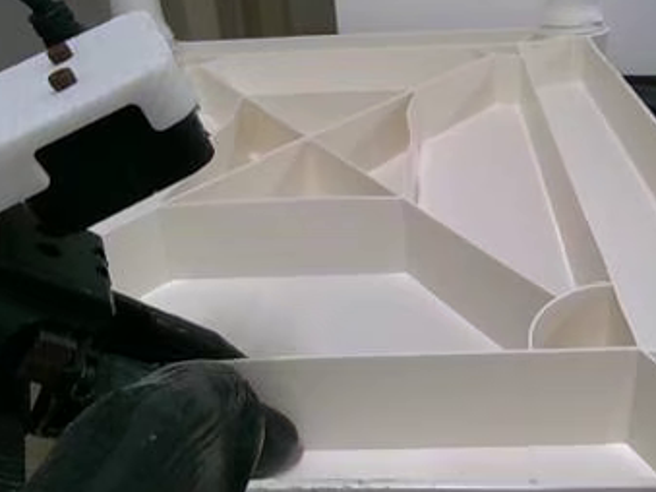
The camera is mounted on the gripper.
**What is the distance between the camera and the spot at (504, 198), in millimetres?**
372 millimetres

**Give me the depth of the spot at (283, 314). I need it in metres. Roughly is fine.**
0.29 metres

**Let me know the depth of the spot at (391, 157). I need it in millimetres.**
437 millimetres

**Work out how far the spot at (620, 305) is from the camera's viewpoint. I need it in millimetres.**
240 millimetres

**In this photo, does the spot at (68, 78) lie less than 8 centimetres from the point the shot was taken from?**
No

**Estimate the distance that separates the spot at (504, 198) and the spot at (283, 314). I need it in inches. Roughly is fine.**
5 inches

